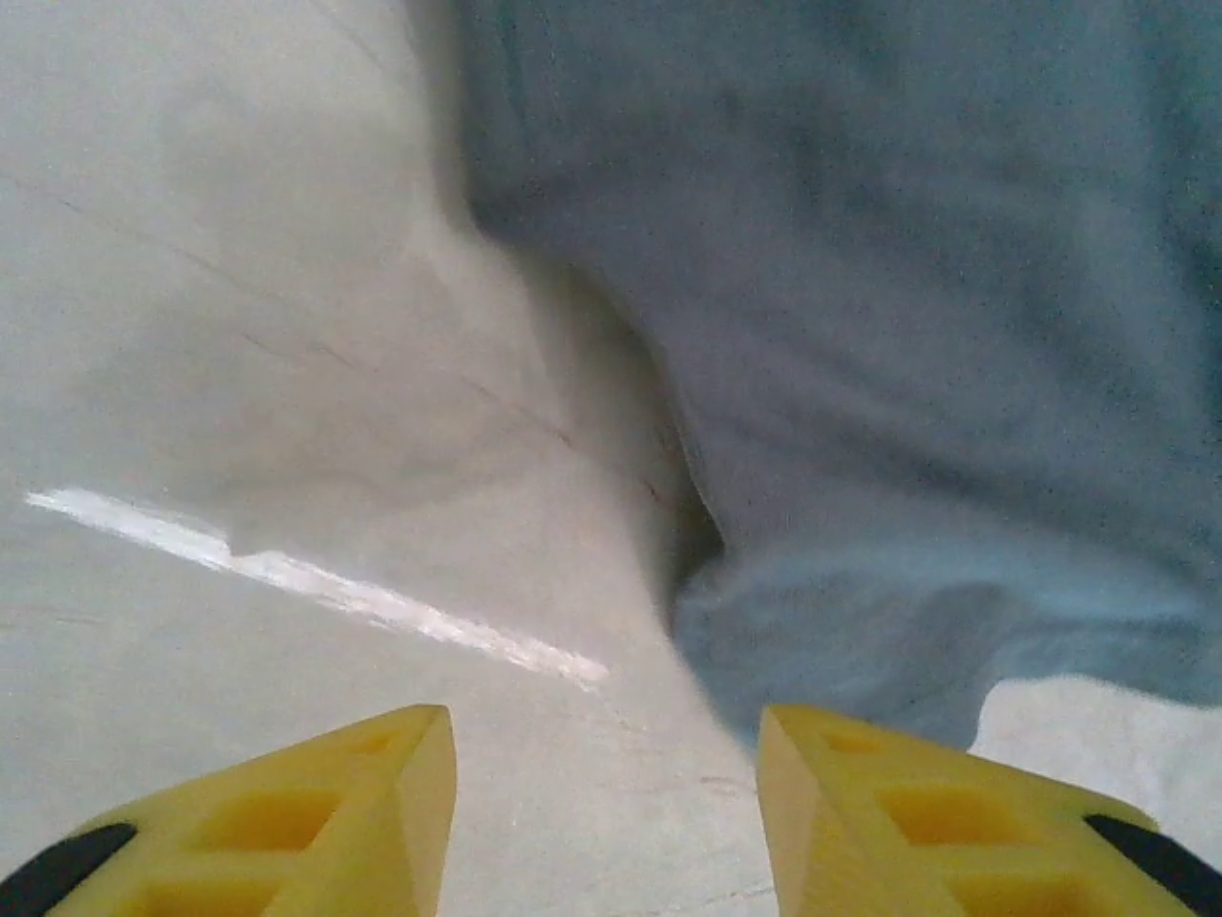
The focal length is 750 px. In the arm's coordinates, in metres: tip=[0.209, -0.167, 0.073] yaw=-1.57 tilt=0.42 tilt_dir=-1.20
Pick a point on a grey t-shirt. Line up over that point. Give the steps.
Grey t-shirt: pixel (917, 383)
Spot straight below the gripper: (491, 566)
Offset right in the picture ≈ 0.093 m
Offset up in the picture ≈ 0.028 m
Picture right, in the arm's axes = (cos(yaw), sin(yaw)) = (cos(-1.57), sin(-1.57)) = (0.001, -1.000)
Picture up, in the arm's axes = (-sin(yaw), cos(yaw)) = (1.000, 0.001)
Move = offset right × picture right + offset up × picture up = 0.093 × (0.001, -1.000) + 0.028 × (1.000, 0.001) = (0.028, -0.093) m
New position = tip + move = (0.209, -0.167) + (0.028, -0.093) = (0.237, -0.260) m
Distance to move = √(0.028² + (-0.093)²) = 0.097 m
Lined up to begin with (within 0.02 m)? 0.097 ≥ 0.02, so no
